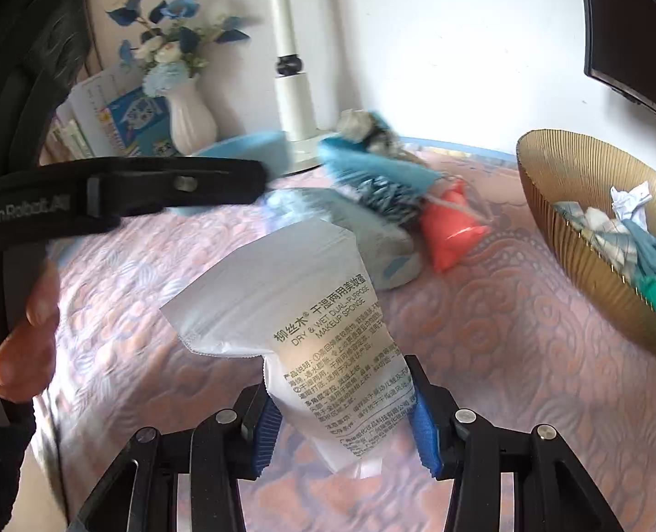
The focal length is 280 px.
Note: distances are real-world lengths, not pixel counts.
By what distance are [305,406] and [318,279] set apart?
42 millimetres

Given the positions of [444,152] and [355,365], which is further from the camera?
[444,152]

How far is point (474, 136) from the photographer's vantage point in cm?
34.0

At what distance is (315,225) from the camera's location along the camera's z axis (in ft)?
0.369

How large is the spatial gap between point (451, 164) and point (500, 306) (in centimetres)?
19.8

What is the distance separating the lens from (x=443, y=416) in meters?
0.069

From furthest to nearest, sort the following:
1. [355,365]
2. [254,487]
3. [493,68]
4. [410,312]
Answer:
[493,68] → [410,312] → [254,487] → [355,365]

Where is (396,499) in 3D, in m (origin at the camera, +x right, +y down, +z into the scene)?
(0.030, 0.105, 0.092)

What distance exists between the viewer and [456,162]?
0.292m

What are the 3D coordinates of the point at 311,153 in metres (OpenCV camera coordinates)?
(-0.021, -0.137, 0.326)

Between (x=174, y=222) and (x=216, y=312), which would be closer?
(x=216, y=312)

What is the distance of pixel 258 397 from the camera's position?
0.085 m

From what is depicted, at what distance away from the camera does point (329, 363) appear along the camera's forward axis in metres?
0.082

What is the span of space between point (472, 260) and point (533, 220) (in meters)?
0.092

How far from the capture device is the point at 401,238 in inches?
6.39

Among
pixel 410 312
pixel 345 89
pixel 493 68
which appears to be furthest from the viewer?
pixel 345 89

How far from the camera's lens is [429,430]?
68 mm

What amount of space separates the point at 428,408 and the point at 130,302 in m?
0.262

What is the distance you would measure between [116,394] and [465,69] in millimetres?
510

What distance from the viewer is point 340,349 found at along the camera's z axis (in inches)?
3.31

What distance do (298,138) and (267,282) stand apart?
13.34 inches

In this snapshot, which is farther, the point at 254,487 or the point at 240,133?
the point at 240,133

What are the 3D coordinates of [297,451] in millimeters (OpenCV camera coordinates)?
(-16, 91, 118)
